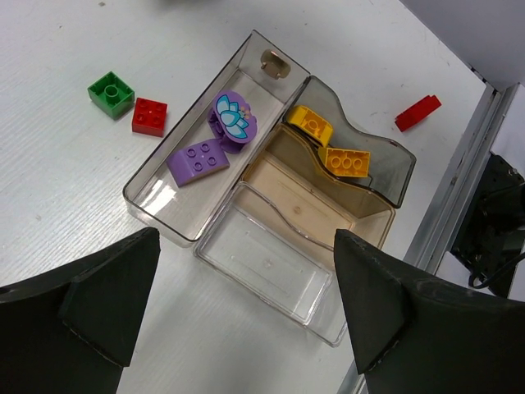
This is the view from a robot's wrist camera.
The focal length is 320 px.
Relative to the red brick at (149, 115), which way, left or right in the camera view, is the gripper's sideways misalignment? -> right
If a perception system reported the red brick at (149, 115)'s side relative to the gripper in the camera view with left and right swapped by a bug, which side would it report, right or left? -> right
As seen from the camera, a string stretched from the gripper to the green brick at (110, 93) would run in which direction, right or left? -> left
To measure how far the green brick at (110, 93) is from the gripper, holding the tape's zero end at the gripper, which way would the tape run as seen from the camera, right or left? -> left
